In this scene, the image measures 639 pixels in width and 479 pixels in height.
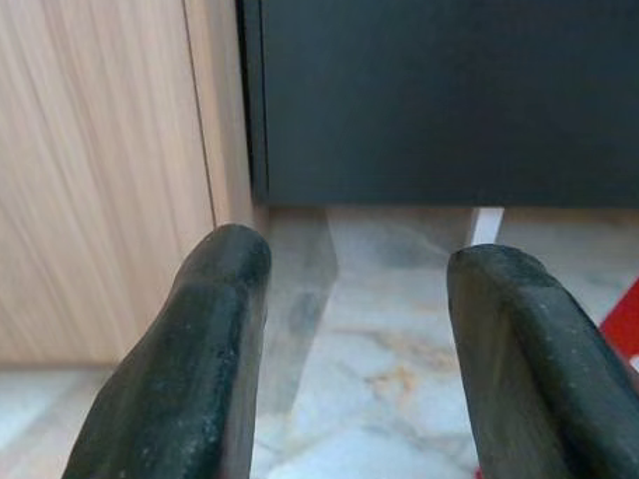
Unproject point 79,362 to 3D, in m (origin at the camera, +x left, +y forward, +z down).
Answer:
(0.312, 0.742, 0.159)

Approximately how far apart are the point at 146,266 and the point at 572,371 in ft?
1.96

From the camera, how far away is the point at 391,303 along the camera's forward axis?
947mm

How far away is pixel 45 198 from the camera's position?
1.822ft

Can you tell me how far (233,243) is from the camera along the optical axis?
0.305ft

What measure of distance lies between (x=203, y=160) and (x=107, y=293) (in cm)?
22.8

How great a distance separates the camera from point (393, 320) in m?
0.92

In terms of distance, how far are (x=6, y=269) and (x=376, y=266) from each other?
0.59 meters

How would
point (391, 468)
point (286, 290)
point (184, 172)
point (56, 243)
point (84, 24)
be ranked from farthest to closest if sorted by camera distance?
point (286, 290) → point (391, 468) → point (56, 243) → point (184, 172) → point (84, 24)

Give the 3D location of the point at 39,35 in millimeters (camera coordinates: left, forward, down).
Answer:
(220, 445, -161)

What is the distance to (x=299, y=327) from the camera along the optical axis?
0.91 m

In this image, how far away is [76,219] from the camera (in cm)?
57.4

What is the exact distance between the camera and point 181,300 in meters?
0.07

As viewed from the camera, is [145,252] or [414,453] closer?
[145,252]

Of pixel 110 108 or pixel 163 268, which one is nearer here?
pixel 110 108

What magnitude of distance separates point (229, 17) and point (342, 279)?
1.732ft

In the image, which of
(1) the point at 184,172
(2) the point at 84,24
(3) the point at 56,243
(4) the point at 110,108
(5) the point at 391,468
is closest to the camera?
(2) the point at 84,24

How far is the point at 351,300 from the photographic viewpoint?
3.115 feet

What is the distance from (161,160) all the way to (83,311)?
0.25 m

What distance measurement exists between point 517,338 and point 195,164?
1.593ft

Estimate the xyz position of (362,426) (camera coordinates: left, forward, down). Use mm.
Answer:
(-57, 781, 254)

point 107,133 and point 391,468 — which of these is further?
point 391,468

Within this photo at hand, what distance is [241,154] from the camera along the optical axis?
2.158 feet
